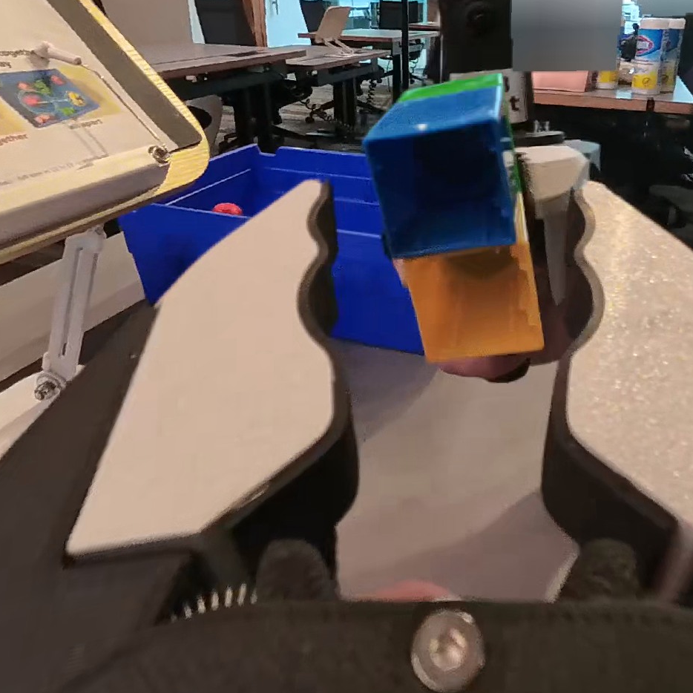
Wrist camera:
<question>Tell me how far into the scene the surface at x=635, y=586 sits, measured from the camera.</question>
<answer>about 5.8 cm</answer>
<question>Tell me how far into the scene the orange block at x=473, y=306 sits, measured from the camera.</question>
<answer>about 15.2 cm</answer>
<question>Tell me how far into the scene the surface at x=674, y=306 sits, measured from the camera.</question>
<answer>about 8.3 cm</answer>
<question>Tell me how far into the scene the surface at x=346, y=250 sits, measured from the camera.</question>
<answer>about 44.3 cm</answer>
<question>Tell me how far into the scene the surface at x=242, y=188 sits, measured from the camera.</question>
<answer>about 66.9 cm</answer>
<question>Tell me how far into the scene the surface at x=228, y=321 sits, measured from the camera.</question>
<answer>about 9.3 cm</answer>
